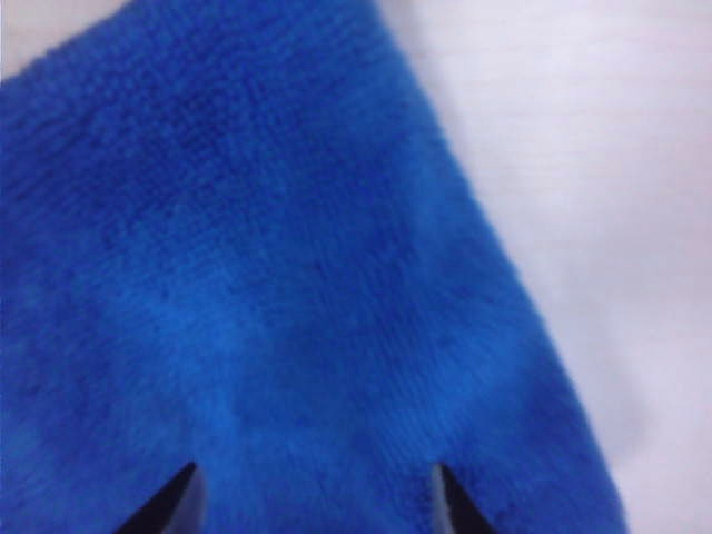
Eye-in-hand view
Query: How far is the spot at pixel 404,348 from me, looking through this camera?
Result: 11.5 cm
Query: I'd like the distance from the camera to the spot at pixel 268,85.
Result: 9.8 cm
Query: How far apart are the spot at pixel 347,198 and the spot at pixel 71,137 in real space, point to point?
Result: 5.5 cm
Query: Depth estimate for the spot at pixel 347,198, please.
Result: 10.6 cm
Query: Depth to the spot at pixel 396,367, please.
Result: 11.6 cm
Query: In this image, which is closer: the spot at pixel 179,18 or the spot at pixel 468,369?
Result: the spot at pixel 179,18
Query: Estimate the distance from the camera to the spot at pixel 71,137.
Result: 9.9 cm
